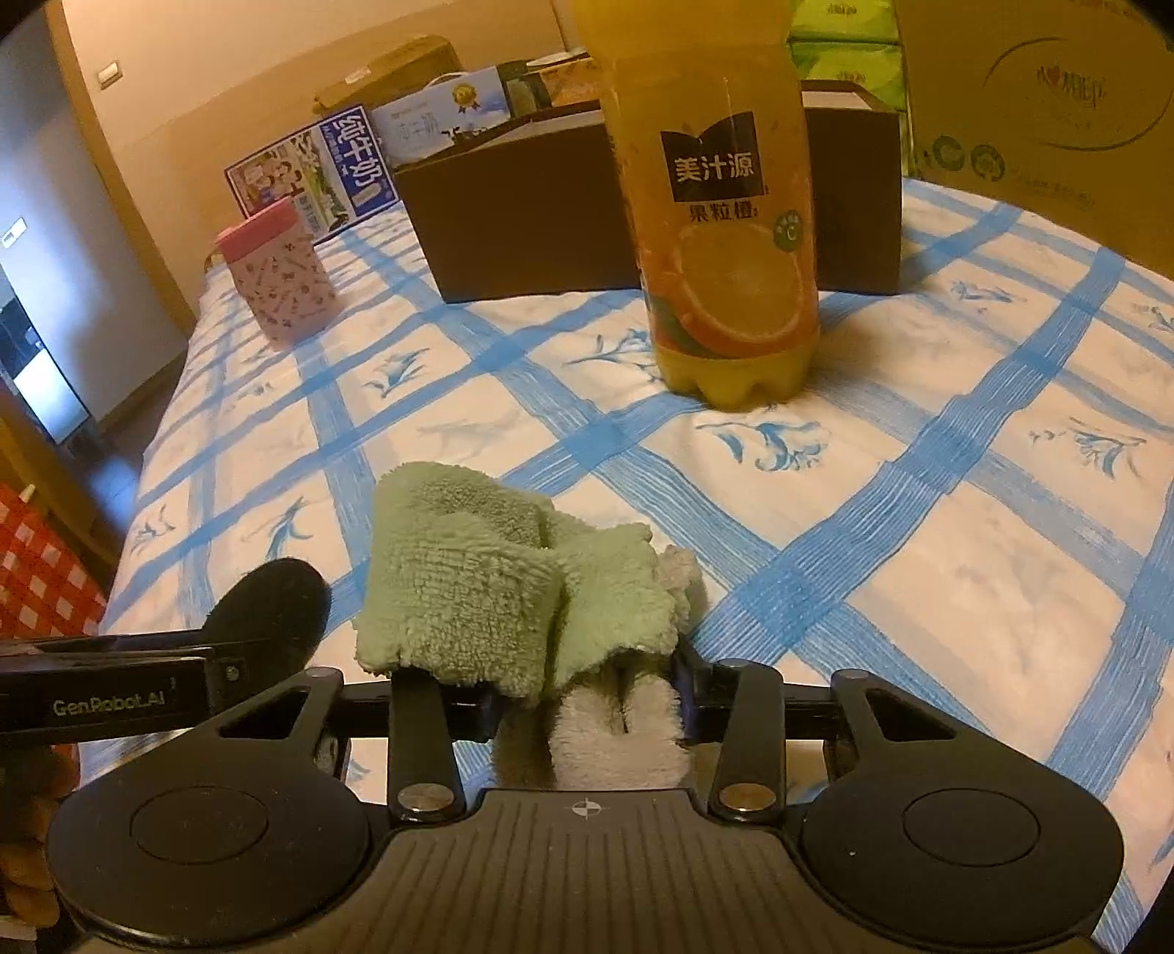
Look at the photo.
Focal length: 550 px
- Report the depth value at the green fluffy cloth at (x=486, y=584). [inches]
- 4.5 in.
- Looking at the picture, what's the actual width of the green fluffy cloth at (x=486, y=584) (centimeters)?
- roughly 7.3 cm
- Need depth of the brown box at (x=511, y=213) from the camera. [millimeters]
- About 333 mm from the camera.
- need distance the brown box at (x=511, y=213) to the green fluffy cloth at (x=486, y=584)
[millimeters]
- Just about 308 mm.
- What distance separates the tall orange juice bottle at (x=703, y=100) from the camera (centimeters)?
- I'd say 15.5 cm.
